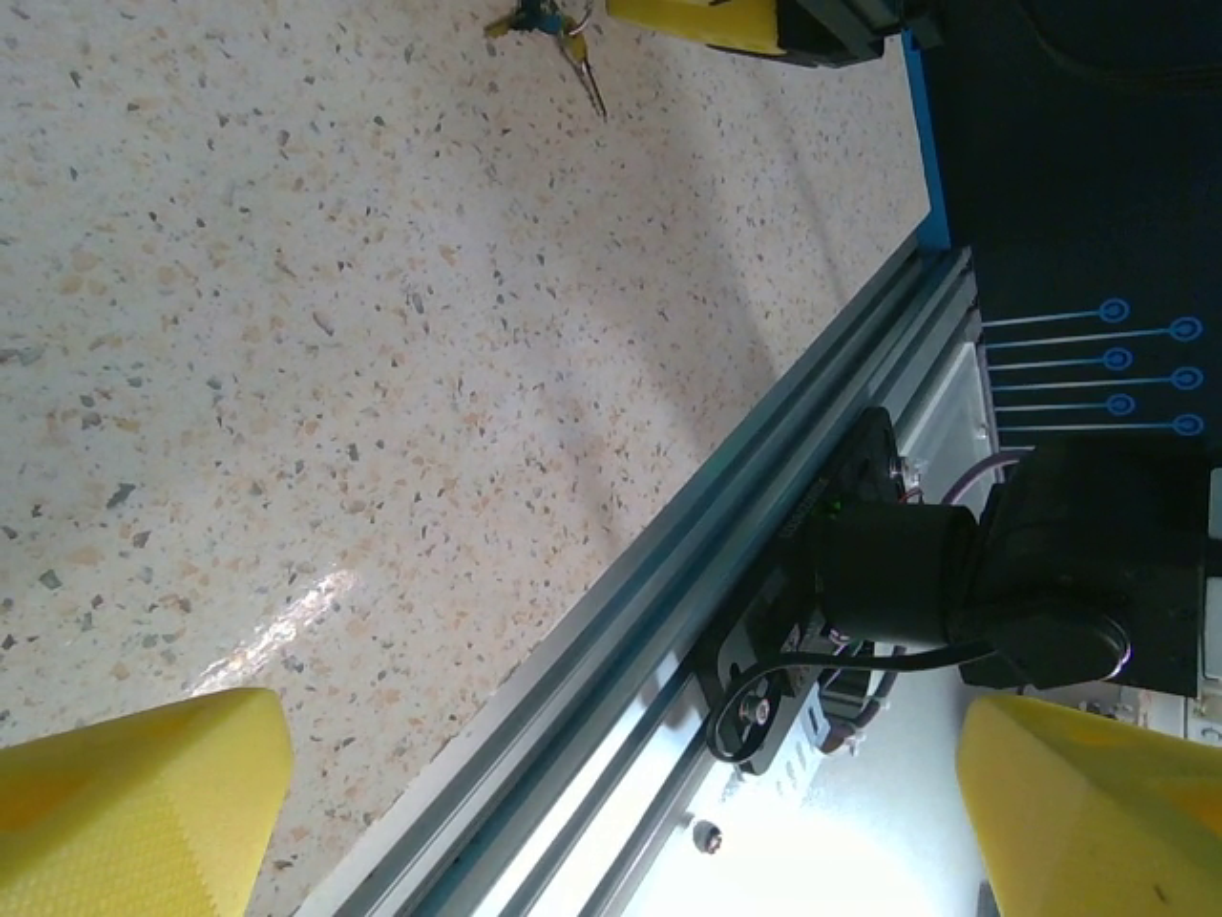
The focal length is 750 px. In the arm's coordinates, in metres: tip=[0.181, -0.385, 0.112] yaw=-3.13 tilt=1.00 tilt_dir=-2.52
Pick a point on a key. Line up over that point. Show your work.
Key: at (575, 46)
Going straight down, the gripper lands at: (255, 630)
Error right in the image ≈ 0.092 m
Error up in the image ≈ 0.165 m
Image right, in the arm's axes = (cos(yaw), sin(yaw)) = (cos(-3.13), sin(-3.13)) = (-1.000, -0.012)
Image up, in the arm's axes = (-sin(yaw), cos(yaw)) = (0.012, -1.000)
Move = error right × image right + error up × image up = 0.092 × (-1.000, -0.012) + 0.165 × (0.012, -1.000) = (-0.090, -0.166) m
Target = tip + move = (0.181, -0.385) + (-0.090, -0.166) = (0.091, -0.551) m
Length of the move = √((-0.090)² + (-0.166)²) = 0.189 m
Lined up to begin with (within 0.02 m)? 0.189 ≥ 0.02, so no
